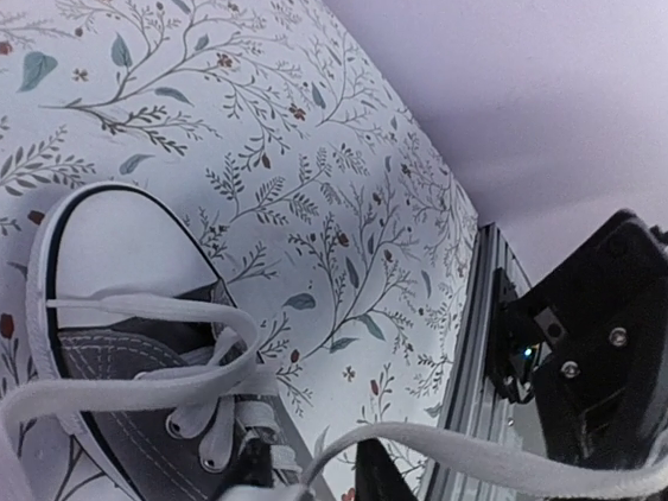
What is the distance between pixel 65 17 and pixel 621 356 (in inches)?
12.57

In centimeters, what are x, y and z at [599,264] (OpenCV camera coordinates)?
(9.2, 0.5, 12.0)

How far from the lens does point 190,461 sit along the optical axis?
111 mm

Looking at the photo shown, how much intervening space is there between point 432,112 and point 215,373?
21.59 inches

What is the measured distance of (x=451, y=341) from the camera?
365 millimetres

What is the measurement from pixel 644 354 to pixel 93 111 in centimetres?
25.3

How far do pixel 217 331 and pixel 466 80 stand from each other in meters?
0.532

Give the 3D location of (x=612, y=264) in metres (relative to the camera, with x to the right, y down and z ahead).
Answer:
(0.095, 0.005, 0.116)

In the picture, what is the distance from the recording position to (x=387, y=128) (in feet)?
1.483

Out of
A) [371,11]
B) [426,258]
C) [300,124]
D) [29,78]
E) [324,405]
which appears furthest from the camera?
[371,11]

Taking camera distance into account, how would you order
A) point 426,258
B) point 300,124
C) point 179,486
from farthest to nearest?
point 426,258 → point 300,124 → point 179,486

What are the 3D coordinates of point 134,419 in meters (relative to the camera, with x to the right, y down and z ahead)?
(-0.060, 0.052, 0.105)

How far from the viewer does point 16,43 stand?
0.495ft

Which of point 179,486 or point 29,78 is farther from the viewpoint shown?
point 29,78

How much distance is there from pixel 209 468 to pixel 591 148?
0.627m

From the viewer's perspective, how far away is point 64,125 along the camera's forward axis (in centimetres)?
16.4

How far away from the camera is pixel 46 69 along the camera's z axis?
0.163 metres

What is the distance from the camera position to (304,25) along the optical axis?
16.24 inches

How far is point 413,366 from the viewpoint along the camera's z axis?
302 mm

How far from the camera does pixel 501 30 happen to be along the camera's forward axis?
47.3 centimetres

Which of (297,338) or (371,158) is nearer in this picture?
(297,338)

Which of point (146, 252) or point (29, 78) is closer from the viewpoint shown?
point (146, 252)

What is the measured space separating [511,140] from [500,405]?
1.239ft
